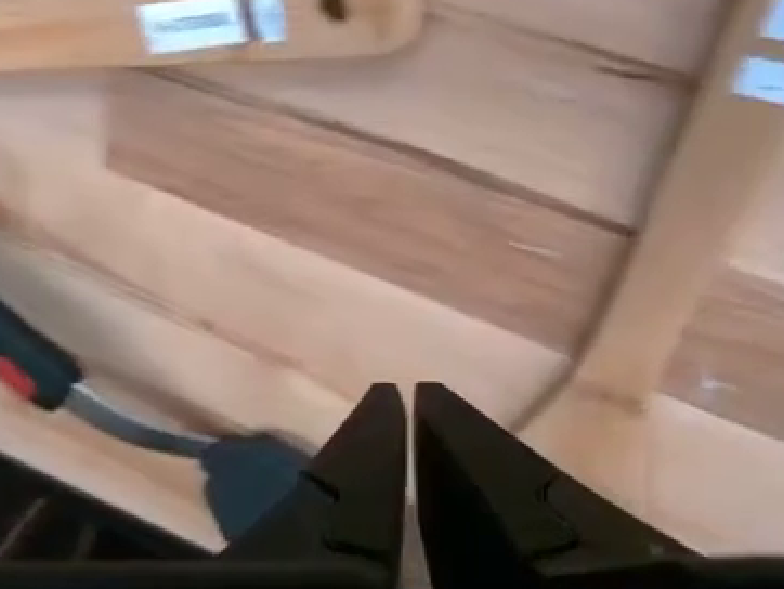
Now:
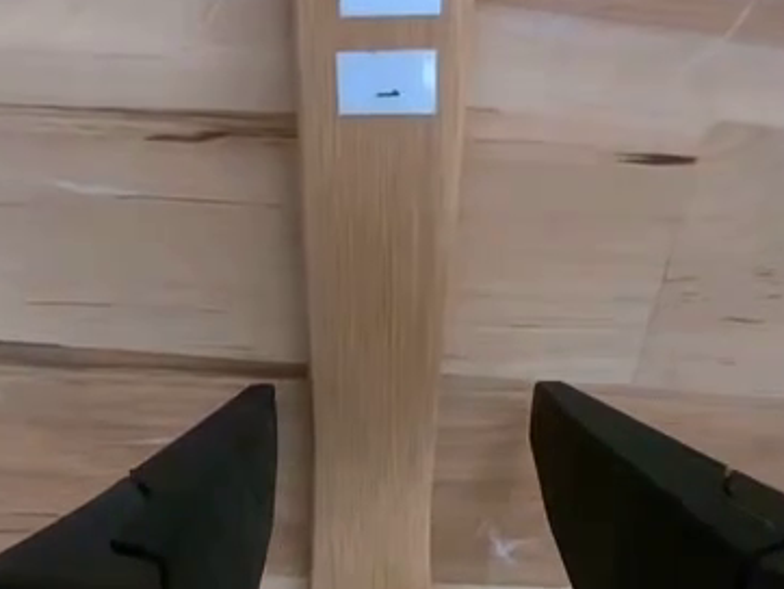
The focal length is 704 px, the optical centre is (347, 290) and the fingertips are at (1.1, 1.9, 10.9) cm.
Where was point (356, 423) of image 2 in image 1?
[654, 276]
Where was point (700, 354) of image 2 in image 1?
out of view
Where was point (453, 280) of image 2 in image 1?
[757, 208]
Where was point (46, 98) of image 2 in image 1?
[546, 30]
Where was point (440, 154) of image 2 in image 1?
out of view
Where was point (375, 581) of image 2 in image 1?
[624, 373]
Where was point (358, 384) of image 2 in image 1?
[667, 252]
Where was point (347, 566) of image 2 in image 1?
[611, 358]
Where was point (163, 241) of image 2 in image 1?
[578, 131]
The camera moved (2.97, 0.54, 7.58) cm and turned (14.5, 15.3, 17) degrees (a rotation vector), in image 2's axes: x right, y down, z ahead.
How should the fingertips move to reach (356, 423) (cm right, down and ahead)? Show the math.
Match in image 1: (654, 276)
Lens distortion: small
Corrected for the turn = (654, 276) rotated by (-14.5, -15.3, -17) degrees = (463, 392)
Shift in x = 463 - 356 = 107 px
Pixels from centre = 463 - 347 = 116 px
Depth = (focal length * move right - pixels from centre * move ahead) / shift = (704 * 2.97 - 116 * 7.58) / 107 = (2090.88 - 879.28) / 107 = 1211.6 / 107 = 11.3 cm
Right of the camera = (x - centre x) * depth / focal length = (356 - 347) * 11.3 / 704 = 0.1 cm
Down from the camera = (y - centre y) * depth / focal length = (423 - 290) * 11.3 / 704 = 2.1 cm
From the fingertips = (right, down, depth) - fingertips = (0.1, 2.1, 11.3) - (1.1, 1.9, 10.9) = (-1.0, 0.2, 0.4) cm
Between the fingers? yes
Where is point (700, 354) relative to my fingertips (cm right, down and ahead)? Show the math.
Match in image 1: out of view, so can't triangulate
Depth by eye: about 11.7 cm
Right of the camera = (x - centre x) * depth / focal length = (700 - 347) * 11.7 / 704 = 5.9 cm
Down from the camera = (y - centre y) * depth / focal length = (354 - 290) * 11.7 / 704 = 1.1 cm
From the fingertips = (right, down, depth) - fingertips = (5.9, 1.1, 11.7) - (1.1, 1.9, 10.9) = (4.8, -0.8, 0.8) cm
Between the fingers? maybe
